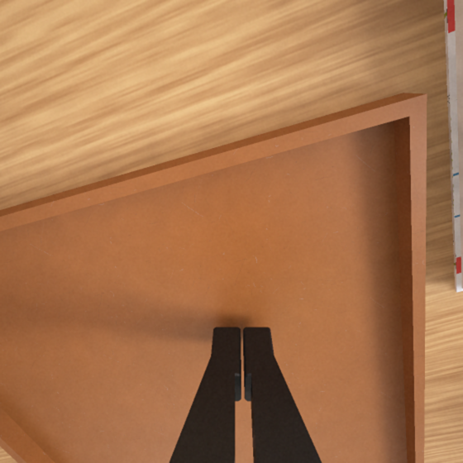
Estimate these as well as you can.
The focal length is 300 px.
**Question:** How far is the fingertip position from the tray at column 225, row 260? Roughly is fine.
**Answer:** Roughly 4 cm.

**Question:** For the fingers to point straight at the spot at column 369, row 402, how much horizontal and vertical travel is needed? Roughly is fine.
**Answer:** Right: 6 cm; down: 5 cm.

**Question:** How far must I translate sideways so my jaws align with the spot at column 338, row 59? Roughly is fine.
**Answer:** Right: 3 cm.

